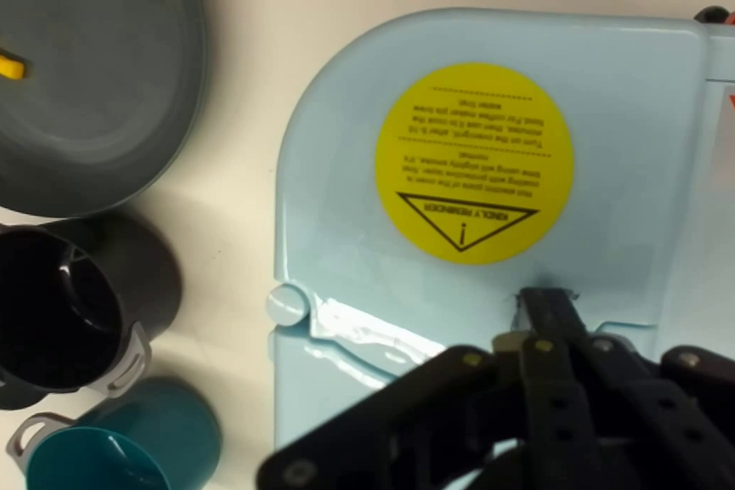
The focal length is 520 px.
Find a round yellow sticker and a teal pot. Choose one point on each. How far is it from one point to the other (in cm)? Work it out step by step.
Round yellow sticker: at (475, 163), depth ≈ 17.1 cm
Teal pot: at (104, 460), depth ≈ 43.8 cm
Difference in the image plane ≈ 36.0 cm
Depth difference = 43.8 - 17.1 = 26.7 cm
Total distance = √(difference in the image plane² + depth difference²) = √(36.0² + 26.7²) = 44.8 cm
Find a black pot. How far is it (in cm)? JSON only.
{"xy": [54, 305], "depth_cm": 40.9}
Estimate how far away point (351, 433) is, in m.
0.096
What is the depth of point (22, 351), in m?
0.377
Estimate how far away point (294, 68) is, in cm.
37.5
